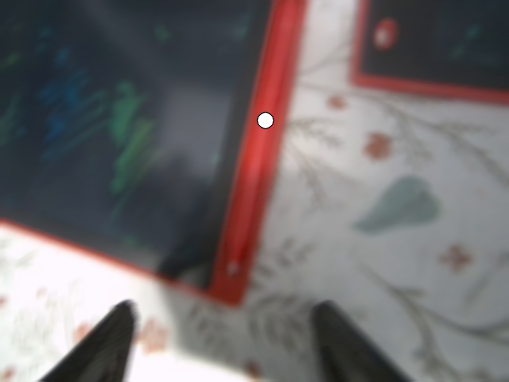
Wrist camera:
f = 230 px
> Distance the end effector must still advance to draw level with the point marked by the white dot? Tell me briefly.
4.0 cm more.
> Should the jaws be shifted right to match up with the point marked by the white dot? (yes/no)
Yes
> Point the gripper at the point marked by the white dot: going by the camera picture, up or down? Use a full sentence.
It has to go up to point at the point marked by the white dot.
